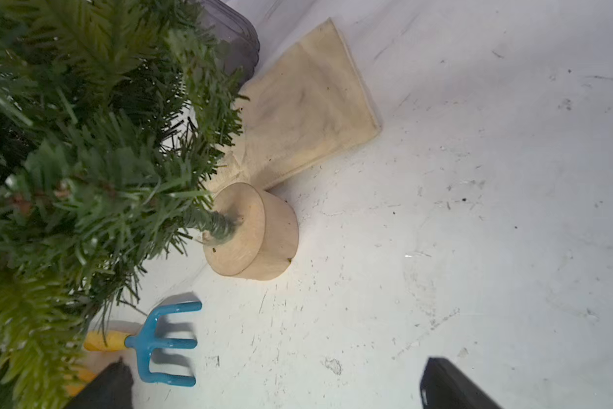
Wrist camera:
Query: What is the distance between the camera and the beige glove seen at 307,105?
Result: About 32.8 centimeters.
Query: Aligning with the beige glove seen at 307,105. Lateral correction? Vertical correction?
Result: 3.1 centimeters right and 1.2 centimeters up.
